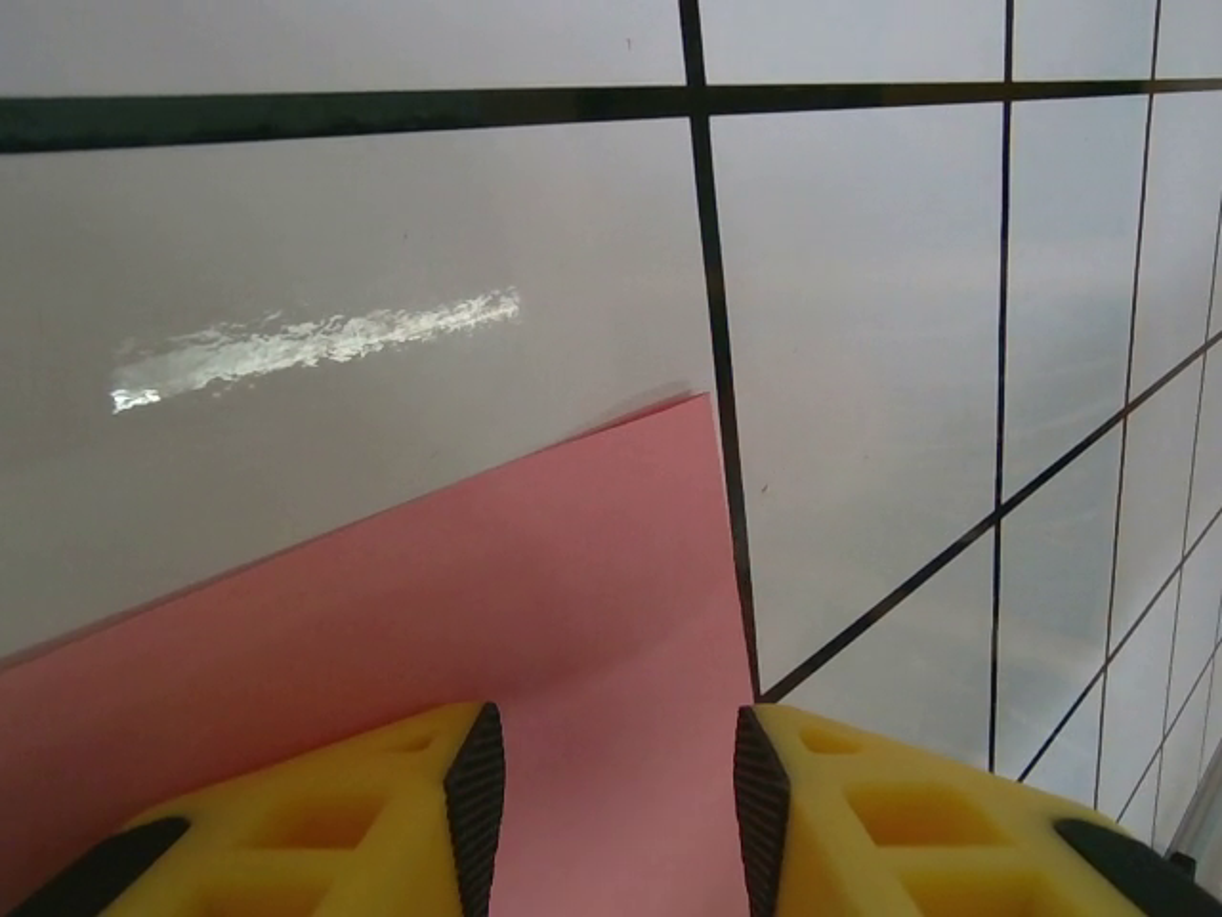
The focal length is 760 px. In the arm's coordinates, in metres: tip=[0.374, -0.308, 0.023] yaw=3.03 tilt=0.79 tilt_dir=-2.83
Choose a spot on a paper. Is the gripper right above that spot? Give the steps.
Paper: pixel (478, 612)
Where the gripper would land: (555, 702)
Offset right in the image ≈ -0.012 m
Offset up in the image ≈ 0.016 m
Image right, in the arm's axes = (cos(yaw), sin(yaw)) = (cos(3.03), sin(3.03)) = (-0.994, 0.111)
Image up, in the arm's axes = (-sin(yaw), cos(yaw)) = (-0.111, -0.994)
Move = offset right × image right + offset up × image up = -0.012 × (-0.994, 0.111) + 0.016 × (-0.111, -0.994) = (0.010, -0.017) m
Goal = tip + move = (0.374, -0.308) + (0.010, -0.017) = (0.384, -0.325) m
Length of the move = √(0.010² + (-0.017)²) = 0.01972 m
Lined up (within 0.02 m)? 0.01972 < 0.02, so yes
